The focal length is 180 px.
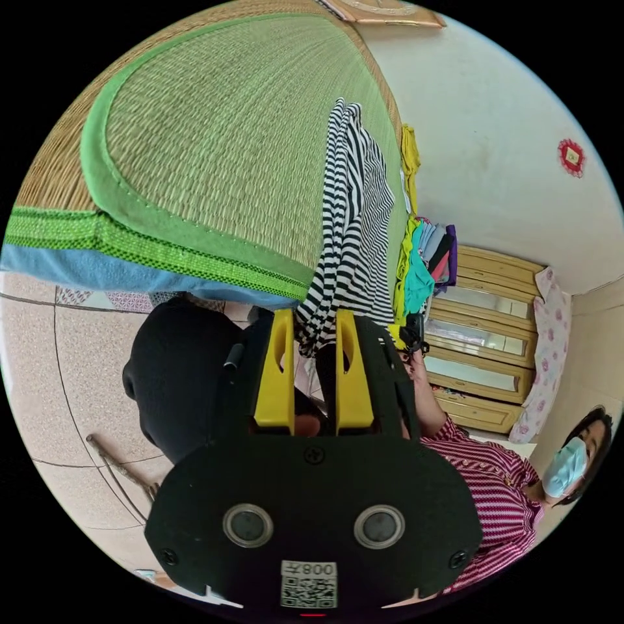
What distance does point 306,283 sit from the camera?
220 millimetres

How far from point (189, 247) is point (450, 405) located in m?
2.66

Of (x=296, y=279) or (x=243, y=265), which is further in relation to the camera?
(x=296, y=279)

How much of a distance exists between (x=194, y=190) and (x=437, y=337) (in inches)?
102.18

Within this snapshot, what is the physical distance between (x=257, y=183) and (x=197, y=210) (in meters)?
0.07

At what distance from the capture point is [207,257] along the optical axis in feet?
0.38

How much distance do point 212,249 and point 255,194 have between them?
2.58 inches

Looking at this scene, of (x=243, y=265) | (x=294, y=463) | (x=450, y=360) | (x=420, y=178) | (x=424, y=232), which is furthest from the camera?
(x=450, y=360)

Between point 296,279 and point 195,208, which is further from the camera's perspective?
point 296,279

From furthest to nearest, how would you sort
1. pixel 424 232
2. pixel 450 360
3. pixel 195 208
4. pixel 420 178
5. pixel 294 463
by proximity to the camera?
pixel 450 360 > pixel 424 232 > pixel 420 178 > pixel 195 208 > pixel 294 463

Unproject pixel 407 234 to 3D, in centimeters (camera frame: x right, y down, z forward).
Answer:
(63.9, -57.6, 109.6)

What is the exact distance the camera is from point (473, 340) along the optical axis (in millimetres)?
1769

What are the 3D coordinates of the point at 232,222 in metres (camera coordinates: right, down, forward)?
(-0.066, -0.075, 0.125)

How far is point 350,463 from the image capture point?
45 mm

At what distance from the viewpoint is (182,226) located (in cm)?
9.4

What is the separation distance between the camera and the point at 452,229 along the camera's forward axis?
153.8cm

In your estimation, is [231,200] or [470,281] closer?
[231,200]

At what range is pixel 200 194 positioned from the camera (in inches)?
3.82

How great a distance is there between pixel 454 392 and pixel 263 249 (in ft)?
8.43

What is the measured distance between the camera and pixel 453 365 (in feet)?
6.08

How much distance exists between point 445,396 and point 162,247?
263.1 cm

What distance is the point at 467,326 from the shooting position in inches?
72.43

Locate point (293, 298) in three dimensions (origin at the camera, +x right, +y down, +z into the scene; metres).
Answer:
(-0.026, -0.021, 0.206)
